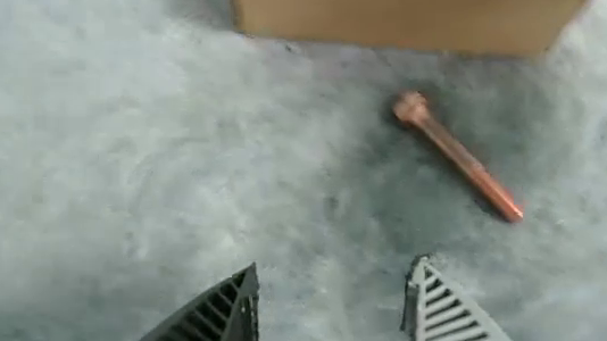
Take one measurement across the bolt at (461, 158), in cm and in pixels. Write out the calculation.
Physical size ≈ 7.7 cm
Edge pixels: (400, 97), (522, 219)
Size in the image = √((522 − 400)² + (219 − 97)²) = 173 px
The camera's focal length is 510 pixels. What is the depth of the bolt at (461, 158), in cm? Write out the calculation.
Distance = focal length × physical size / size in the image = 510 × 7.7 / 173 = 22.7 cm
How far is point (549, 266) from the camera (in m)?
0.219
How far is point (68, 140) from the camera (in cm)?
24.8
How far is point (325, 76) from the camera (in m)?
0.249
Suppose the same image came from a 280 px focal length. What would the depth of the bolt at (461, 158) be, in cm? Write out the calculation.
Distance = focal length × physical size / size in the image = 280 × 7.7 / 173 = 12.5 cm
